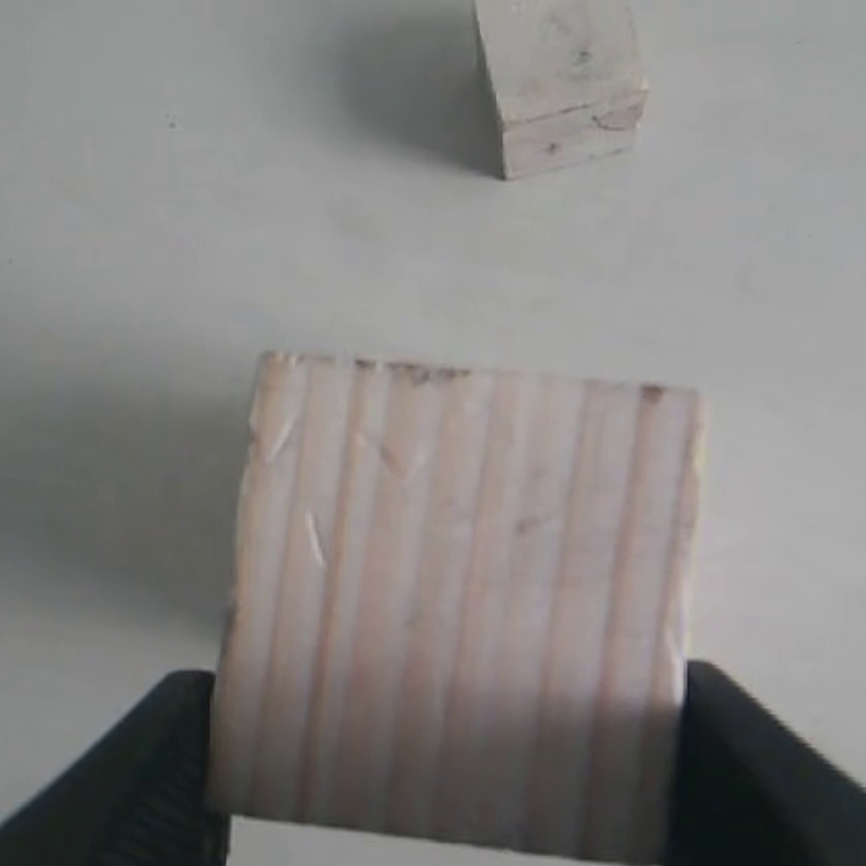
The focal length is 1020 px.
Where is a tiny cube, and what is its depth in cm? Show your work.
Pixel: (559, 86)
Opposite edges: (490, 91), (641, 62)
Apparent size = √((641 - 490)² + (91 - 62)²) = 154 px
Physical size ≈ 3.9 cm
Distance from the camera = focal length · physical size / apparent size = 1020 · 3.9 / 154 = 25.8 cm
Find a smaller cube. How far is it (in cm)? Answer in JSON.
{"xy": [462, 626], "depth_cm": 10.2}
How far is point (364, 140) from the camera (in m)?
0.31
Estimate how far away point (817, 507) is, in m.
0.29
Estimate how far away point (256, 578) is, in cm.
10.4
